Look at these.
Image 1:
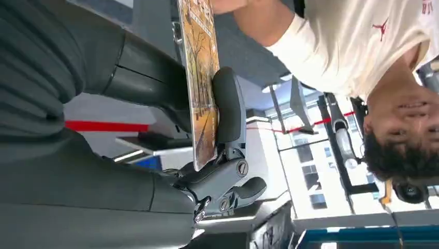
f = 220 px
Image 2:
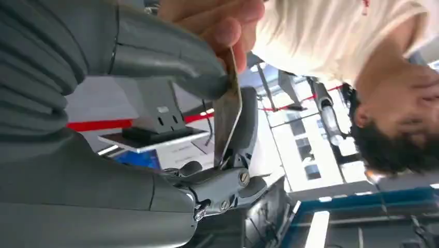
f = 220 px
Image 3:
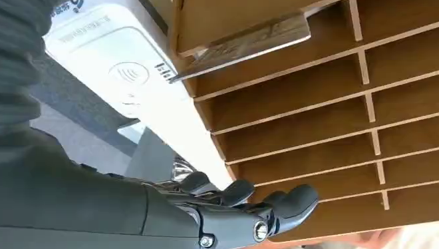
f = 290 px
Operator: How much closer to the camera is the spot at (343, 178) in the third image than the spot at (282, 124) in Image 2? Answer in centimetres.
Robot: 488 cm
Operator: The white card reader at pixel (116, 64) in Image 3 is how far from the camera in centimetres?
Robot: About 22 cm
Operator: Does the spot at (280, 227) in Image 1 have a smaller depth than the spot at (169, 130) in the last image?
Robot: No
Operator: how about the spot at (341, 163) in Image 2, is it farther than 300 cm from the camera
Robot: Yes
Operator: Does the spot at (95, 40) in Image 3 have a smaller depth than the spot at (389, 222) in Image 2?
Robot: Yes
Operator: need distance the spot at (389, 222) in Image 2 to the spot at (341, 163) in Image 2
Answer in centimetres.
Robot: About 172 cm
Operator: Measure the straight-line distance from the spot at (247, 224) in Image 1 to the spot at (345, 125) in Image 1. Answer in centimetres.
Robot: About 370 cm
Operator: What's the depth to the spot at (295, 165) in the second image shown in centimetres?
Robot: About 491 cm
